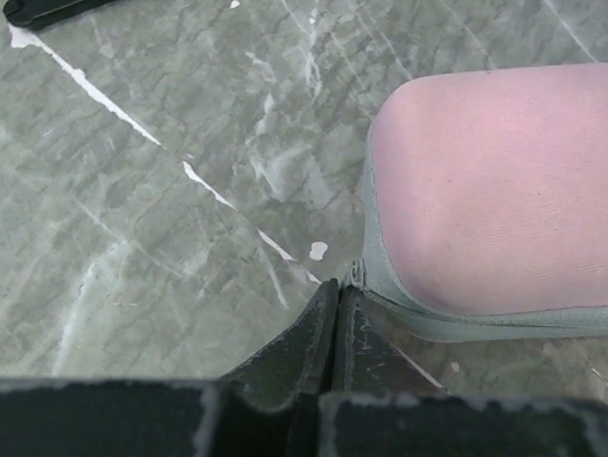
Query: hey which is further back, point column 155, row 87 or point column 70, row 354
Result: point column 155, row 87
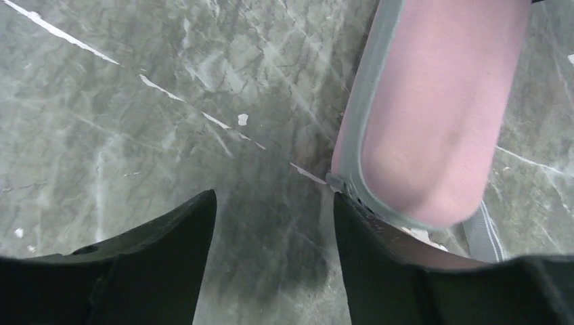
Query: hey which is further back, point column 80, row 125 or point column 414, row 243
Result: point column 80, row 125
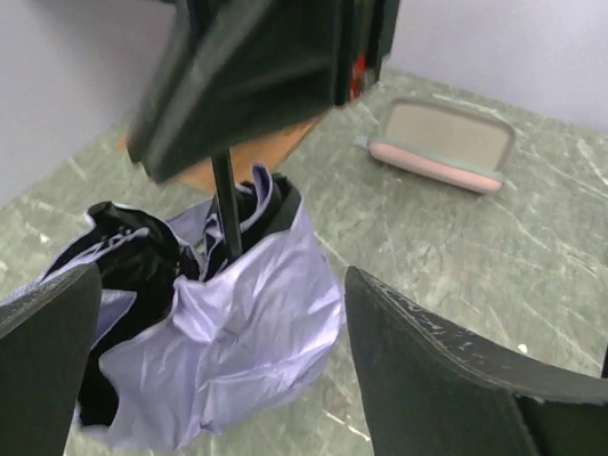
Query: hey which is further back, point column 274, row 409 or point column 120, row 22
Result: point column 120, row 22
